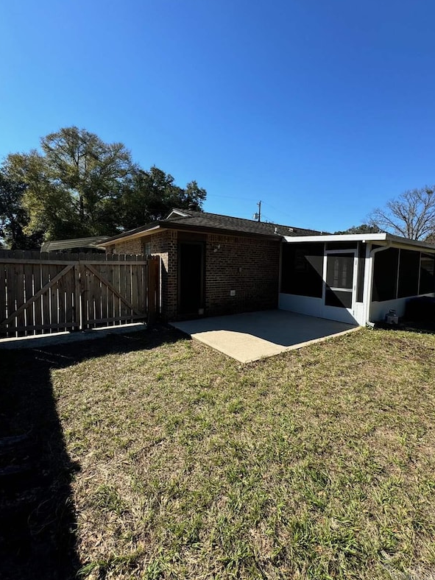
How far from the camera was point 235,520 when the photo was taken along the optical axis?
71.9 inches

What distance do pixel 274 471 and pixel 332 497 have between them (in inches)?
18.2

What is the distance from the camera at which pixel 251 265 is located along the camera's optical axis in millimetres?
9084

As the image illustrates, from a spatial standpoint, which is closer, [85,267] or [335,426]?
[335,426]

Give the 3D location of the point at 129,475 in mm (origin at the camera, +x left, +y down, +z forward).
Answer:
(731, 1530, 2235)

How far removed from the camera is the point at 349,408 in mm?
3324

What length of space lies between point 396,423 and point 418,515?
51.0 inches

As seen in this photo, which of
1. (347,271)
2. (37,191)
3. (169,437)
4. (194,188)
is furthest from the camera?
(194,188)

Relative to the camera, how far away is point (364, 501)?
1982mm

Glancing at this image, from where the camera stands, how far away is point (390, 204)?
2590cm

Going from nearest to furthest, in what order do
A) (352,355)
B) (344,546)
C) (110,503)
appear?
1. (344,546)
2. (110,503)
3. (352,355)

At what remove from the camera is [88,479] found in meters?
2.19

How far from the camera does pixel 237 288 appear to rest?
888 cm

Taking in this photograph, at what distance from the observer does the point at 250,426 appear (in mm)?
2902

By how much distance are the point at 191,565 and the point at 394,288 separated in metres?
9.28

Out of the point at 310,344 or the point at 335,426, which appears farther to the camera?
the point at 310,344

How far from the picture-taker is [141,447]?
2.57m

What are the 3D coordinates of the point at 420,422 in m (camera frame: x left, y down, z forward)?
(-2.33, 1.51, 3.04)

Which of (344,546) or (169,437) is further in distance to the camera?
(169,437)

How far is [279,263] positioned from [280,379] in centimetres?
634

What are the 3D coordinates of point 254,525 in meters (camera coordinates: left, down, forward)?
(-0.25, 1.56, 1.79)

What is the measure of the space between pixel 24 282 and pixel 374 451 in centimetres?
655

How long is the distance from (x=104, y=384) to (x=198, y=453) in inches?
82.2
